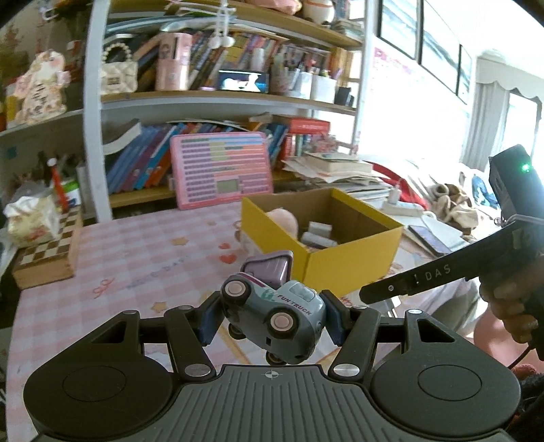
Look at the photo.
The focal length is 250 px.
**So how far away from us is point 187,116 in this picture (millimeters)? Answer in a sentence.**
I'd say 813 millimeters.

**how far apart point 169,88 and point 166,337
Give it in millimeters. Tell me briefly.**
Straight line: 662 millimeters.

**camera to point 316,216 distance pls
Give it in millimeters. Tell me briefly.**
Roughly 612 millimeters from the viewpoint.

**Point 326,240 — depth (millimeters)? Tell me briefly.**
Estimated at 544 millimeters.

**How far is point 149,114 from where the picture was taken (millimeters)? Answer in a sentence.**
It's 746 millimeters away.

